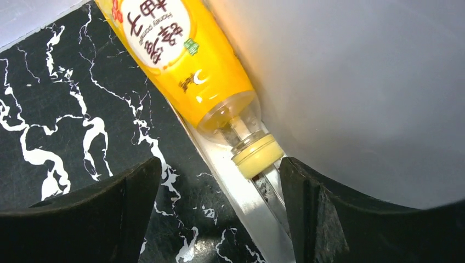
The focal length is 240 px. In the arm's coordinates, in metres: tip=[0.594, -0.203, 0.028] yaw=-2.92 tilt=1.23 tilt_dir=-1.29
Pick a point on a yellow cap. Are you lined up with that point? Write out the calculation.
Yellow cap: pixel (264, 153)
Where the gripper would land if lowered straight down: (222, 164)
Offset right in the image ≈ 0.027 m
Offset up in the image ≈ 0.002 m
Image right, in the arm's axes = (cos(yaw), sin(yaw)) = (cos(-2.92), sin(-2.92)) = (-0.976, -0.220)
Image up, in the arm's axes = (-sin(yaw), cos(yaw)) = (0.220, -0.976)
Move = offset right * image right + offset up * image up = 0.027 * (-0.976, -0.220) + 0.002 * (0.220, -0.976) = (-0.026, -0.008) m
Target = tip + move = (0.594, -0.203) + (-0.026, -0.008) = (0.568, -0.211) m
Distance to move = sqrt((-0.026)^2 + (-0.008)^2) = 0.027 m
Lined up (within 0.02 m)? 0.027 >= 0.02, so no
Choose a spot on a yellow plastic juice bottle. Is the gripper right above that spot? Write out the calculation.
Yellow plastic juice bottle: pixel (168, 32)
Where the gripper would land if lowered straight down: (222, 164)
Offset right in the image ≈ -0.025 m
Offset up in the image ≈ 0.073 m
Image right, in the arm's axes = (cos(yaw), sin(yaw)) = (cos(-2.92), sin(-2.92)) = (-0.976, -0.220)
Image up, in the arm's axes = (-sin(yaw), cos(yaw)) = (0.220, -0.976)
Move = offset right * image right + offset up * image up = -0.025 * (-0.976, -0.220) + 0.073 * (0.220, -0.976) = (0.040, -0.066) m
Target = tip + move = (0.594, -0.203) + (0.040, -0.066) = (0.634, -0.269) m
Distance to move = sqrt(0.040^2 + (-0.066)^2) = 0.077 m
Lined up (within 0.02 m)? 0.077 >= 0.02, so no
